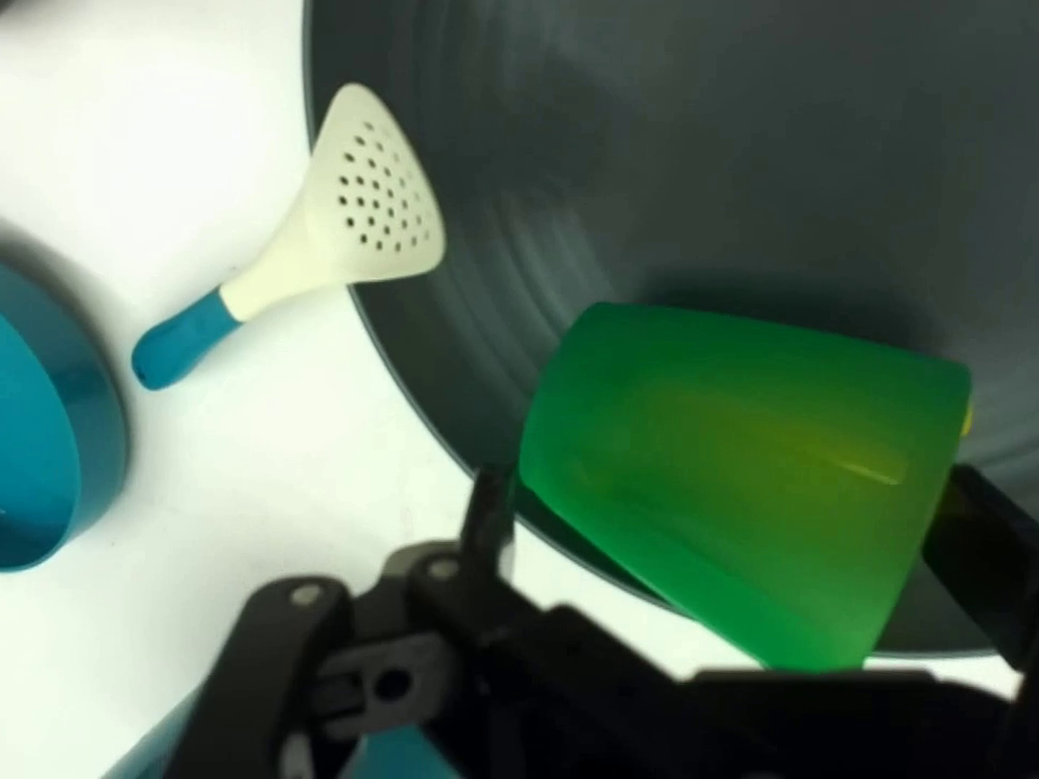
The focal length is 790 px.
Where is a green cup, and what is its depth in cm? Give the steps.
Position in the image: (740, 441)
Opposite edges: (531, 411), (924, 534)
Size in pixels = √((924 - 531)² + (534 - 411)²) = 412 px
Real size ≈ 8.4 cm
Depth = focal length × real size / size in pixels = 790 × 8.4 / 412 = 16.1 cm
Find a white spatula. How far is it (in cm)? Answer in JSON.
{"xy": [360, 234], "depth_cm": 17.7}
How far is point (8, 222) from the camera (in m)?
0.260
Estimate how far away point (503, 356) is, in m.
0.226
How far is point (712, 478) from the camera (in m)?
0.156
